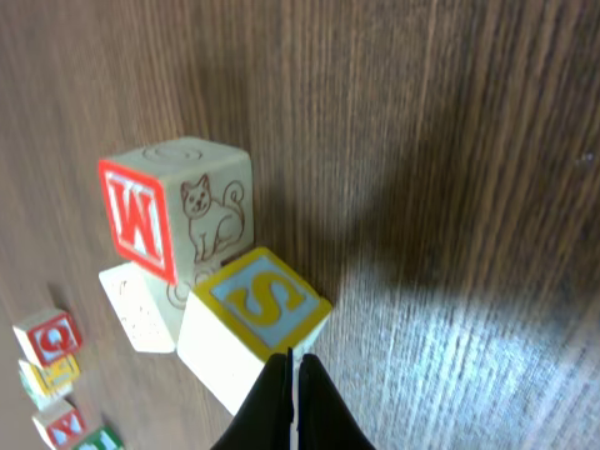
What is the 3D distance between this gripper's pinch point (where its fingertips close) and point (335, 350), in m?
0.030

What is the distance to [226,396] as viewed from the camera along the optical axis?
111 mm

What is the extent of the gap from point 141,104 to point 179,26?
0.035 m

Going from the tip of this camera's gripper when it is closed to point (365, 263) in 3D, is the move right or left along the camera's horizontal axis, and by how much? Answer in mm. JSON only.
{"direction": "right", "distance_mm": 18}

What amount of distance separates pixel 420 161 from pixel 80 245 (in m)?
0.202

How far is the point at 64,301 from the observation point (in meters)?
0.280

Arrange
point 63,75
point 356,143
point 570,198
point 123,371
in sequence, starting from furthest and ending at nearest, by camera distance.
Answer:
point 123,371, point 63,75, point 356,143, point 570,198

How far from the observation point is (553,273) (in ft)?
0.253

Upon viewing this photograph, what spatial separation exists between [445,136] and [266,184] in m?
0.052

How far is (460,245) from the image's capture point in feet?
0.283

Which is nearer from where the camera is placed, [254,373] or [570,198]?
[570,198]

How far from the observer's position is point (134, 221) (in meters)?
0.107

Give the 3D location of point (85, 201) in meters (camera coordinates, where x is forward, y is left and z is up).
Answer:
(0.196, 0.105, 0.011)

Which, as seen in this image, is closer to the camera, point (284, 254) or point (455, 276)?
point (455, 276)

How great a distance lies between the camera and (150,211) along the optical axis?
0.100m

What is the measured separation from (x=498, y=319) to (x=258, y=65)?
0.082m

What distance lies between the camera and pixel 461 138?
7.8 cm

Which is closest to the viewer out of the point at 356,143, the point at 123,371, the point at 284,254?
the point at 356,143

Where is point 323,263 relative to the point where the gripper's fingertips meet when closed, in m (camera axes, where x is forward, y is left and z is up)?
(0.018, -0.008, 0.024)

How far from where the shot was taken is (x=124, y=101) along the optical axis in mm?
145

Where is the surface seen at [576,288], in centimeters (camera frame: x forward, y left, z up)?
(7.5, -5.1, -1.2)

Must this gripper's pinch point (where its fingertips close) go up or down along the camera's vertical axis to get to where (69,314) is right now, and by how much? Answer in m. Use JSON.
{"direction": "down", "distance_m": 0.029}

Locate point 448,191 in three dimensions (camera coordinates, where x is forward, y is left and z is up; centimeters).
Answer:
(8.4, -3.0, 0.7)

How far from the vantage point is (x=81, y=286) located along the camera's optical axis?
24.6 centimetres

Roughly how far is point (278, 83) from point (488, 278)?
0.217 feet

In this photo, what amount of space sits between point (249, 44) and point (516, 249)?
0.254 ft
